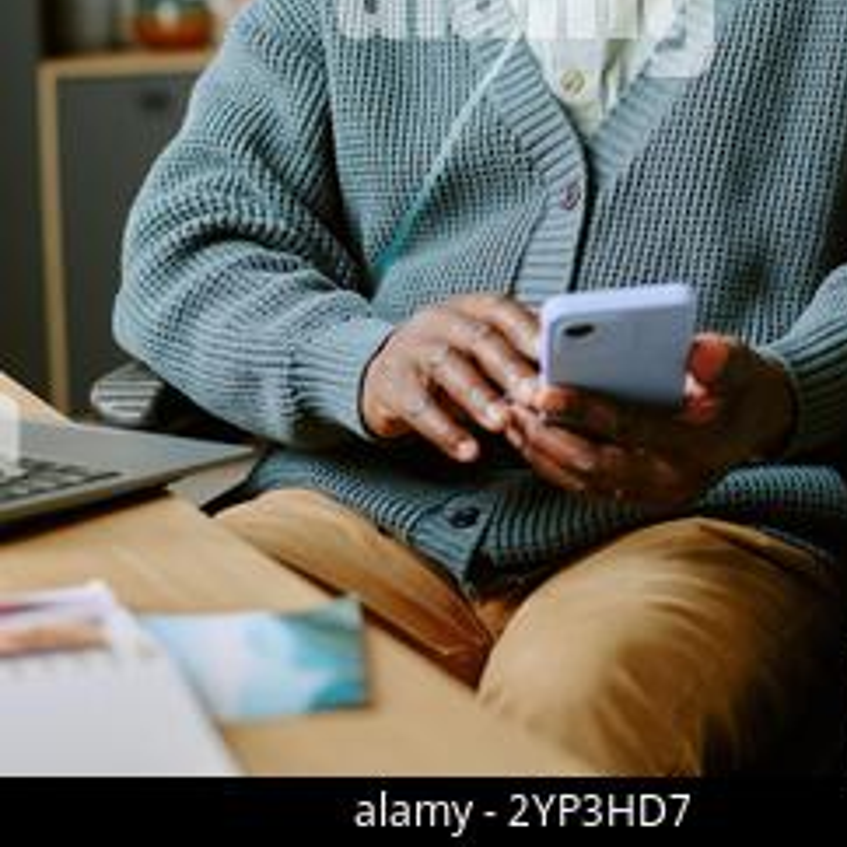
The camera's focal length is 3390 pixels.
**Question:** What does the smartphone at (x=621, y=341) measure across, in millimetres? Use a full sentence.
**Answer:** Measured across, the smartphone at (x=621, y=341) comes to 77 mm.

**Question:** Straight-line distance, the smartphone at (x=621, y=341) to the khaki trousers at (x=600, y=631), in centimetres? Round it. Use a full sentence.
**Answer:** Measured point to point, the smartphone at (x=621, y=341) and the khaki trousers at (x=600, y=631) are 24 cm apart.

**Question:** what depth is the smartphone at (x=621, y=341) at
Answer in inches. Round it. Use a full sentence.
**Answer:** The smartphone at (x=621, y=341) has a depth from the camera of 92 in.

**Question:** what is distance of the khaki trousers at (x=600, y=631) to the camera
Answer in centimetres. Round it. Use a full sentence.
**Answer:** From the lens, the khaki trousers at (x=600, y=631) is about 244 cm away.

